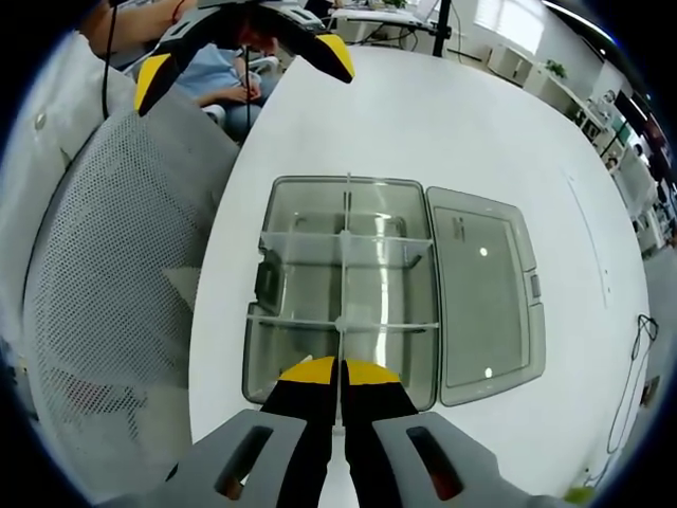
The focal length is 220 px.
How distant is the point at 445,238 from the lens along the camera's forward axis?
0.161 m

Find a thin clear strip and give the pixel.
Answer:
(345,212)

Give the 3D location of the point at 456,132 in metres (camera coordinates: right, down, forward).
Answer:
(0.171, -0.184, 0.255)

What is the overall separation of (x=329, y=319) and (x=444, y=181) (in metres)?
0.188

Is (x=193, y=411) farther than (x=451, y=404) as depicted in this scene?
Yes

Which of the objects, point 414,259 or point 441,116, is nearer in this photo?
point 414,259

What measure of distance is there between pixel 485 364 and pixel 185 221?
30.9 cm

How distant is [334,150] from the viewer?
23.6 centimetres

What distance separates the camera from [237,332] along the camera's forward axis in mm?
165

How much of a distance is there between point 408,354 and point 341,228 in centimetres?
11.9

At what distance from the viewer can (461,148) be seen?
0.791 feet

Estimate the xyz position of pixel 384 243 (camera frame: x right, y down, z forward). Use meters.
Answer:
(0.030, -0.010, 0.144)

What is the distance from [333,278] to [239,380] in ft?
0.382

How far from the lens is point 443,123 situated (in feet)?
0.862

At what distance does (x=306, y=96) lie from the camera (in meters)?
0.292

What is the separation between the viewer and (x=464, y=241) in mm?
161

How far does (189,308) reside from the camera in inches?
7.70

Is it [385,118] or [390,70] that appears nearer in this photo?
[385,118]
